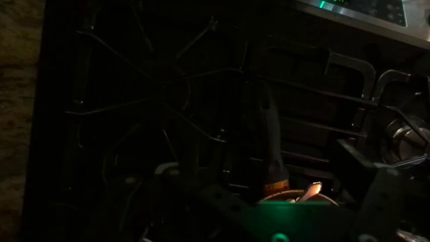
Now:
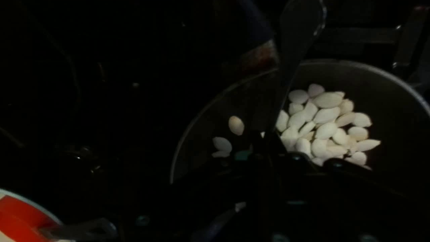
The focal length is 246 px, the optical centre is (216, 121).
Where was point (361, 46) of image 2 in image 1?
[318, 178]
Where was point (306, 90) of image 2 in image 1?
[295, 199]
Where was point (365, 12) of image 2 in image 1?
[320, 163]
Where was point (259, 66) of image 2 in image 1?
[281, 189]
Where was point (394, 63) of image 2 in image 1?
[332, 188]
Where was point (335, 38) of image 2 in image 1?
[306, 172]
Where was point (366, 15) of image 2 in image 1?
[320, 164]
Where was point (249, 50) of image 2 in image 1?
[278, 181]
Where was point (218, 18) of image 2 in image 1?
[269, 168]
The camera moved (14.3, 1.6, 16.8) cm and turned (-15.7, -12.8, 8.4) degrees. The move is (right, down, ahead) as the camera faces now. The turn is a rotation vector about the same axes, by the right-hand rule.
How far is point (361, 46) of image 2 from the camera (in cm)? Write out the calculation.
Match in image 1: (318, 178)
Lens distortion: small
Without the rotation = (318, 178) rotated by (15.7, 12.8, -8.4) degrees = (391, 91)
Shift in y = 91 − 46 = 45 px
Pixels from centre = 91 − 121 = -30 px
Depth = (focal length × move down − pixels from centre × move ahead) / shift = (246 × 1.6 − (-30) × 16.8) / 45 = (393.6 − (-504)) / 45 = 897.6 / 45 = 19.9 cm
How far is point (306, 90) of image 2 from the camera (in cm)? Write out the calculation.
Match in image 1: (295, 199)
Lens distortion: small
Without the rotation = (295, 199) rotated by (15.7, 12.8, -8.4) degrees = (363, 116)
Shift in x = 363 − 306 = 57 px
Pixels from centre = 363 − 216 = 147 px
Depth = (focal length × move right − pixels from centre × move ahead) / shift = (246 × 14.3 − 147 × 16.8) / 57 = (3517.8 − 2469.6) / 57 = 1048.2 / 57 = 18.4 cm
